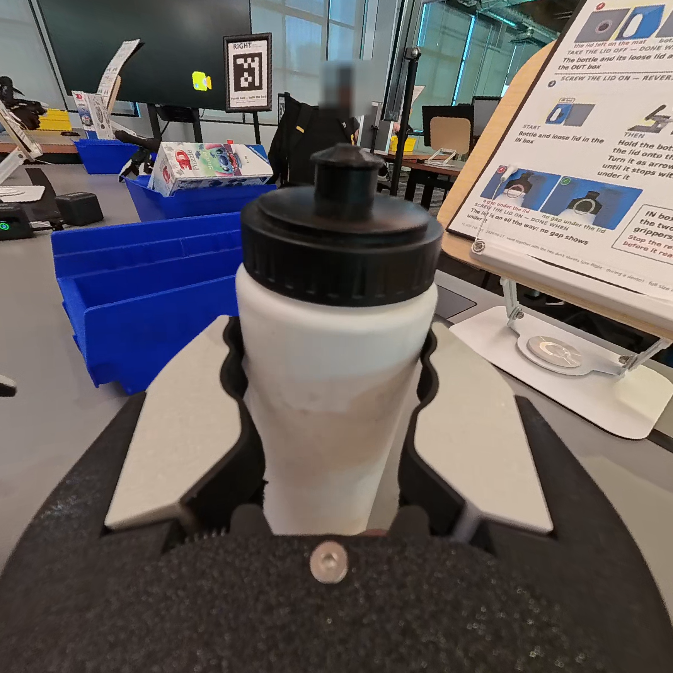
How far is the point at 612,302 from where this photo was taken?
25.3 centimetres

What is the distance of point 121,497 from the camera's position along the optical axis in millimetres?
60

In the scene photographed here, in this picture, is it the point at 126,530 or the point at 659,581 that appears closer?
the point at 126,530

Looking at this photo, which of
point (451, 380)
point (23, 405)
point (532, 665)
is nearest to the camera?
point (532, 665)

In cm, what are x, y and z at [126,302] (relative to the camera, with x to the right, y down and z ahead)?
(-16.5, -2.6, 24.2)

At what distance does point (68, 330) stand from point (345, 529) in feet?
1.336

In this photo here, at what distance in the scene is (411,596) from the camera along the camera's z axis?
0.044 m

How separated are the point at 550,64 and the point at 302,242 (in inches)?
16.48

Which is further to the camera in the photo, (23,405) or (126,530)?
(23,405)

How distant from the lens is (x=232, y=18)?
9.948 feet

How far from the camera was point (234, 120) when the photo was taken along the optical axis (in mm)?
4488

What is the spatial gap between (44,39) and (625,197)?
5.318 m

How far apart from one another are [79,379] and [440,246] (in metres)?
0.365

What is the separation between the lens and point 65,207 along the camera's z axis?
2.292 ft

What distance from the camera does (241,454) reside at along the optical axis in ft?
0.226

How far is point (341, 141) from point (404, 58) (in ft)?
3.445

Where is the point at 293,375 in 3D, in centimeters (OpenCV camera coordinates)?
(-1.4, 1.3, 9.9)

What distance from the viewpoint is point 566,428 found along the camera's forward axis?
305 millimetres

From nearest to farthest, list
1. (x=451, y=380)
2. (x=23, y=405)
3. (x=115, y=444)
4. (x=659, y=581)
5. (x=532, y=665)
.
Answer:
(x=532, y=665) → (x=115, y=444) → (x=451, y=380) → (x=659, y=581) → (x=23, y=405)

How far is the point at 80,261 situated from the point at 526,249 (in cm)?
49.8

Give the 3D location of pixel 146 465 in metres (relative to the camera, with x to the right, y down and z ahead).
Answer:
(-0.041, 0.028, 0.066)

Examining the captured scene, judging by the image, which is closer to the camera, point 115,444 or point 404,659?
point 404,659

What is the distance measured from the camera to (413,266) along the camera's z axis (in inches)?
3.36
